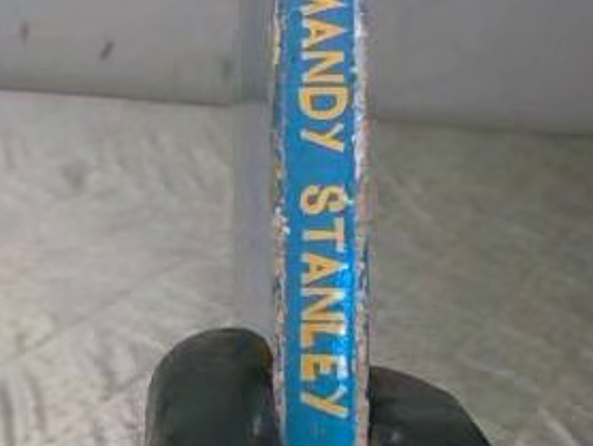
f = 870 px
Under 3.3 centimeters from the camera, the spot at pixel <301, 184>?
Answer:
Nope.
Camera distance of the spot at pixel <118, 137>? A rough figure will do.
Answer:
Depth: 115 centimeters.
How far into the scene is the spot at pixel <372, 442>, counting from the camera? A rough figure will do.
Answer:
7 centimeters from the camera.
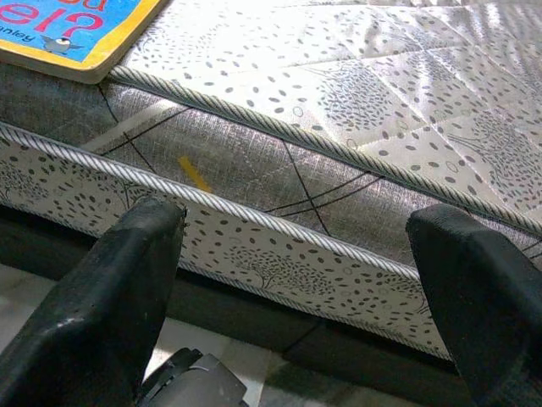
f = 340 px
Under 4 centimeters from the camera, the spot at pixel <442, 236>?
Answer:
Nope.
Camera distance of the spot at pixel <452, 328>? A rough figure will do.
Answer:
Depth: 8 centimeters.
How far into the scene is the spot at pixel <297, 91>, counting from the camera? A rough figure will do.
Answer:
28 centimeters from the camera.
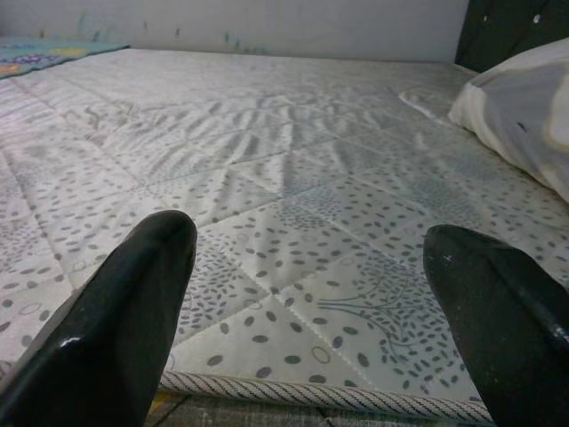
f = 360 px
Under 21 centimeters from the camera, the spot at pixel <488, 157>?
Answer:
Nope.
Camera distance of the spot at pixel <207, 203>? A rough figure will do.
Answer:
Depth: 35 centimeters.
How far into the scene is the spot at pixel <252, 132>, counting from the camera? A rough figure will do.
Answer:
54 centimeters from the camera.
